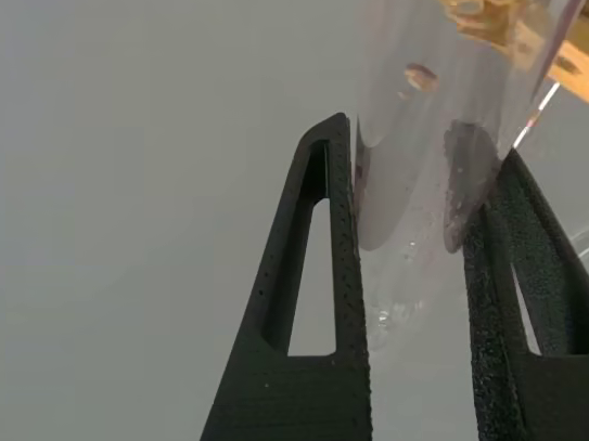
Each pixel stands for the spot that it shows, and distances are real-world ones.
The segment joining the spot at pixel (543, 436) and the spot at pixel (464, 398) has a length of 14.9 inches.
Taking depth into account, the spot at pixel (290, 418) and the spot at pixel (142, 363) are 15.6 inches apart.
The camera is separated from the spot at pixel (82, 269) by 18.0 inches.
The distance from the spot at pixel (82, 269) to the spot at pixel (100, 393) is 3.1 inches.
In the comparison between the spot at pixel (244, 41) and the spot at pixel (543, 436), the closer to the camera is the spot at pixel (543, 436).
